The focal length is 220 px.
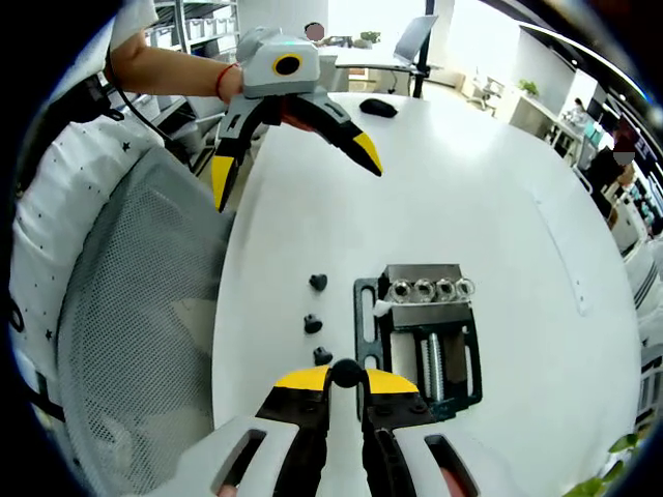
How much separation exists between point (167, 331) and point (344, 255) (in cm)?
23.0

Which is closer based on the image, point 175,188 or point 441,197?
point 175,188

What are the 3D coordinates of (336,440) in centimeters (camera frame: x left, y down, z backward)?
(0.6, 17.0, -16.5)

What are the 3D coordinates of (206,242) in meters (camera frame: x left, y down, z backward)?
(0.182, -0.031, -0.255)

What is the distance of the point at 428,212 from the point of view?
11.63 inches

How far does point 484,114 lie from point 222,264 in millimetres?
971

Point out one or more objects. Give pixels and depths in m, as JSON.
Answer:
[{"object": "vials", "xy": [426, 287], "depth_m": 0.189}, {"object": "loose stoppers", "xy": [311, 323], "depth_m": 0.208}]

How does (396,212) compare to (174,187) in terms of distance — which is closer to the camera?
(174,187)

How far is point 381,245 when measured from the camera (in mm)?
267

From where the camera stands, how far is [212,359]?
0.651 feet

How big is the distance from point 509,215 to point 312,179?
0.350 metres

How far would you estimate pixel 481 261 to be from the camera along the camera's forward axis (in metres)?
0.260

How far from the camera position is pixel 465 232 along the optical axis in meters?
0.282

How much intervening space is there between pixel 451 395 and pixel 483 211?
0.945 ft

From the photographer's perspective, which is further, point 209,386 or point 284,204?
point 284,204

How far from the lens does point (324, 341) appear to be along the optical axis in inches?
8.41

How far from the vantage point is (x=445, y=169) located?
0.351m

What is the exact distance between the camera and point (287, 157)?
35.3cm
